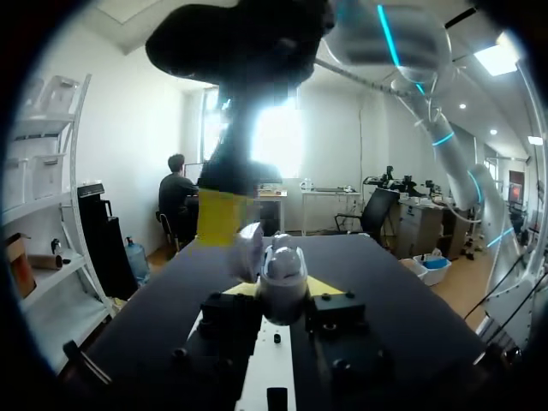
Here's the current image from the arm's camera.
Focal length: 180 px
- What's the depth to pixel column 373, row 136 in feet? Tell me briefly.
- It's roughly 8.5 ft from the lens.
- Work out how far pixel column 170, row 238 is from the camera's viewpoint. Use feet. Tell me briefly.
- Its depth is about 7.4 ft.
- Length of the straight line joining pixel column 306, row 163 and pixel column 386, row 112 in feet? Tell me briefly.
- Best guess: 5.8 ft.
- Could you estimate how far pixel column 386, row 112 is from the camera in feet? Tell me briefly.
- The depth is 7.9 ft.
